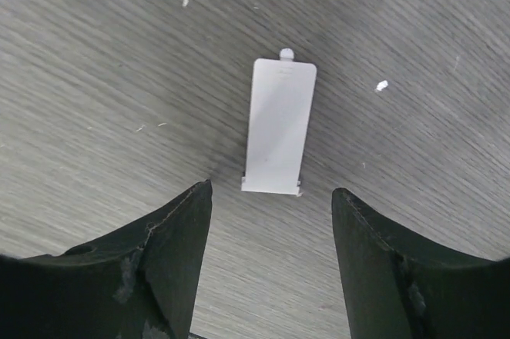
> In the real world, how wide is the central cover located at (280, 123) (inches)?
1.0 inches
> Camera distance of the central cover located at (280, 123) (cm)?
13.8 centimetres
